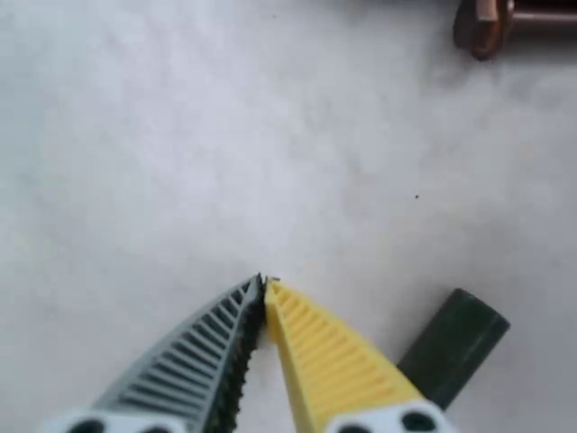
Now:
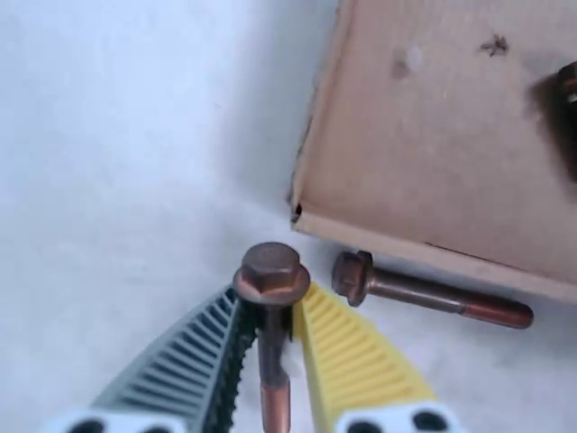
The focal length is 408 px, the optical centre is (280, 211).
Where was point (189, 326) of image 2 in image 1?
on the gripper
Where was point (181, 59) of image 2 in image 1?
out of view
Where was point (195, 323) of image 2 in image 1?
on the gripper
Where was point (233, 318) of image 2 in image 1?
on the gripper
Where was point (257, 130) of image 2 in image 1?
out of view
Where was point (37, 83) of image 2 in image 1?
out of view
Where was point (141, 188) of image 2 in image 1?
out of view
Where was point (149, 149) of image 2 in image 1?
out of view
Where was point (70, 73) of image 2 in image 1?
out of view
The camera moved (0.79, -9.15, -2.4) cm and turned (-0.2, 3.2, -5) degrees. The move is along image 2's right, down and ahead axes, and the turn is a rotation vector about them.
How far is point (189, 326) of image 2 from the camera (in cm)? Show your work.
Match in image 1: it moves with the camera, so can't triangulate
Estimated depth: about 10.2 cm
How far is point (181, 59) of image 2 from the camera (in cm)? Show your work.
Match in image 1: out of view, so can't triangulate
Estimated depth: about 14.2 cm
